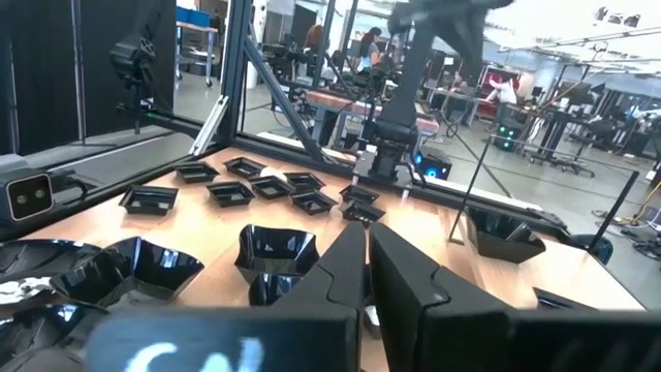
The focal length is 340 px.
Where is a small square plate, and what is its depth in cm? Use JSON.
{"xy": [246, 168], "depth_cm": 61.9}
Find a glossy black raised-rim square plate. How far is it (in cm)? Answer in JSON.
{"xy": [272, 187], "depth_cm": 57.0}
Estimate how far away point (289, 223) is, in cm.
48.7
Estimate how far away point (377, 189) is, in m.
0.69
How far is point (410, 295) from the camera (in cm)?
6.7
